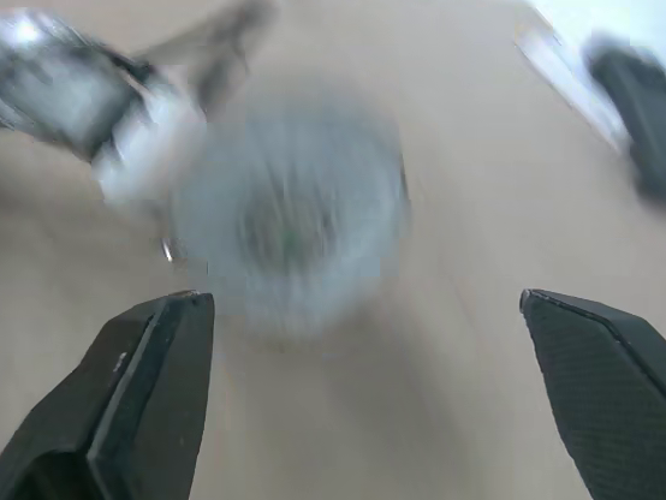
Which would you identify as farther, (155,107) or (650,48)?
(650,48)

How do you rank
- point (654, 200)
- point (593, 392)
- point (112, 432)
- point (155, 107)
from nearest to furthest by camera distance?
point (112, 432), point (593, 392), point (155, 107), point (654, 200)

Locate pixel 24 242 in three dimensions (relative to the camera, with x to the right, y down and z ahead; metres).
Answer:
(-0.180, -0.005, 0.271)

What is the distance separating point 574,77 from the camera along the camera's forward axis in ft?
1.831

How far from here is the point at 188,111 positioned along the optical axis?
180mm

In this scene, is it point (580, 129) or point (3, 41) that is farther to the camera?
point (580, 129)

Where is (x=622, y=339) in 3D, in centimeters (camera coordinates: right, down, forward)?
(4.4, 1.4, 7.1)

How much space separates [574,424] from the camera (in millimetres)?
84

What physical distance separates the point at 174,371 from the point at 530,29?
71.4cm

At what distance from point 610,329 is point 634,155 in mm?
518

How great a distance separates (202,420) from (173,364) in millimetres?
24

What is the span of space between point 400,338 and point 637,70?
0.463 meters

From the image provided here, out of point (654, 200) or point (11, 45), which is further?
point (654, 200)

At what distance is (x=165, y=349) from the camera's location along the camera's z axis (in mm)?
70

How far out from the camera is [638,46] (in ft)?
1.861

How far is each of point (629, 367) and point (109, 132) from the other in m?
0.209

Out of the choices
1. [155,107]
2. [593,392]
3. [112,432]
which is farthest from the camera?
[155,107]

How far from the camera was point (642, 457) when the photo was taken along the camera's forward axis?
6.5 cm

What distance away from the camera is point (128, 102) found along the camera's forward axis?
206mm

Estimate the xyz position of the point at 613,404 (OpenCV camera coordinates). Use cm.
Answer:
(4.3, 2.4, 7.2)

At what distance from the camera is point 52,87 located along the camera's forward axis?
0.677 ft

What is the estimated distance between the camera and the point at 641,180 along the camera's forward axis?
1.544 feet
